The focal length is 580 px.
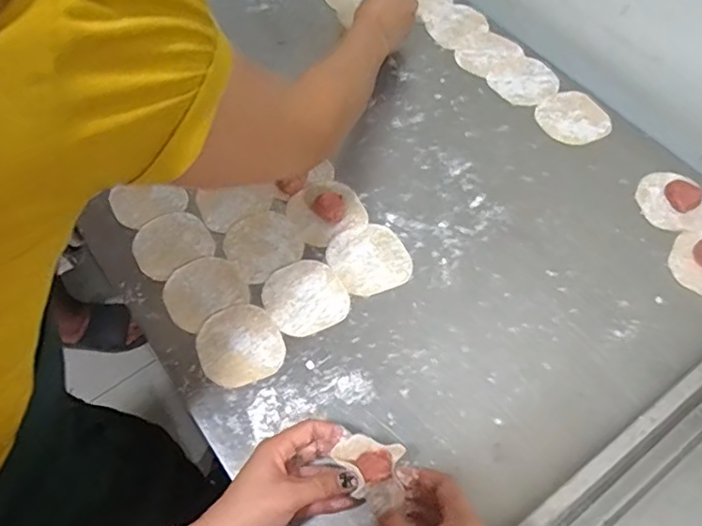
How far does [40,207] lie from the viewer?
0.281 meters

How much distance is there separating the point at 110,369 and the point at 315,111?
42.32 inches

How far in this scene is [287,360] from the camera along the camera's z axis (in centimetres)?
55.9

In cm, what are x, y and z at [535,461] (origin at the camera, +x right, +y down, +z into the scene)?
(16.1, 17.4, 51.0)

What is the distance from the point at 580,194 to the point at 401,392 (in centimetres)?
30.8

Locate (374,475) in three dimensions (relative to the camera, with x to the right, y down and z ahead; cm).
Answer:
(1.8, 16.1, 43.7)

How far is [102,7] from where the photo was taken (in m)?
0.261

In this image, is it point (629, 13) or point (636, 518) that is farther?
point (629, 13)

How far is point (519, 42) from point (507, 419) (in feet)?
1.659

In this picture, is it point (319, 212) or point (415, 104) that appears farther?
point (415, 104)

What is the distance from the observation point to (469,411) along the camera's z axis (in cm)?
53.9

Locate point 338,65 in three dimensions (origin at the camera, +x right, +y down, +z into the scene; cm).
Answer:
(-1.2, -18.8, 54.9)

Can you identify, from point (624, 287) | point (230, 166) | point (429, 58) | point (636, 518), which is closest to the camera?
point (230, 166)

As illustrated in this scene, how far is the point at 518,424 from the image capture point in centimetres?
53.0

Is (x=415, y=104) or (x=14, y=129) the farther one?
(x=415, y=104)

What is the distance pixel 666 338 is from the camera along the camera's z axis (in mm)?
568

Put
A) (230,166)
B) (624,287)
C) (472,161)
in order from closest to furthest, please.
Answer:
(230,166)
(624,287)
(472,161)

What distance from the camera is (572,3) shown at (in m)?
0.724

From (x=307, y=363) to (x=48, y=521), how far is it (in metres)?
0.246

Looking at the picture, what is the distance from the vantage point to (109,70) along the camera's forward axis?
0.898 feet

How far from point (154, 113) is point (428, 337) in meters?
0.359

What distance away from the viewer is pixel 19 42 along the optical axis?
0.234 m

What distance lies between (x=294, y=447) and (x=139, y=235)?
1.012 feet
